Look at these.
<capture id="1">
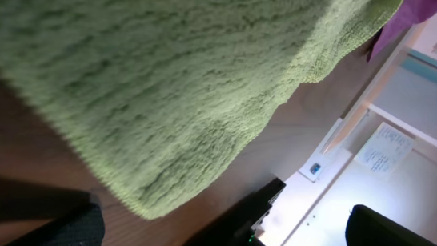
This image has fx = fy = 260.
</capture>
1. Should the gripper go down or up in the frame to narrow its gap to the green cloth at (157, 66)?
Up
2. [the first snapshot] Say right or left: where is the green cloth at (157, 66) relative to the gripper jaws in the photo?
Left
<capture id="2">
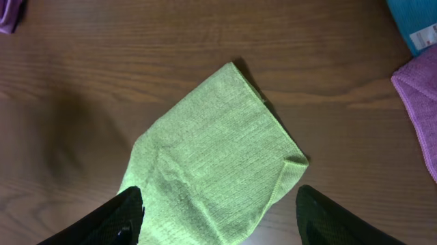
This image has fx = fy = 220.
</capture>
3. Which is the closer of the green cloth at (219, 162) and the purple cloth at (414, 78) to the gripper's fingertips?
The green cloth
